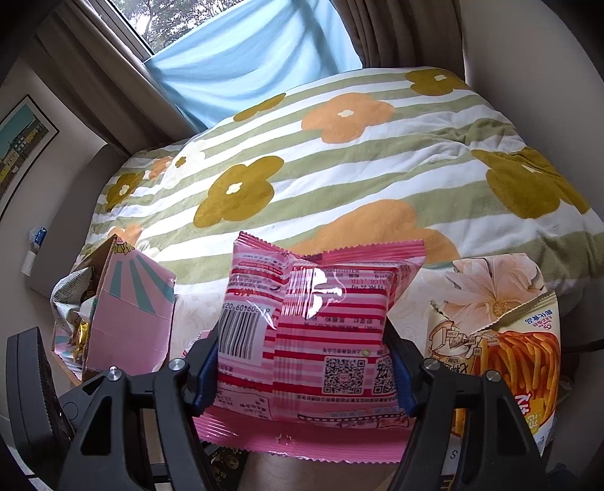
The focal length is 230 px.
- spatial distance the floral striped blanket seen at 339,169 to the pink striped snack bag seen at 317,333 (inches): 19
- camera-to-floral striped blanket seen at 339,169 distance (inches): 20
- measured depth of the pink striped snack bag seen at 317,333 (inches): 3
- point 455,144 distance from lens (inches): 16
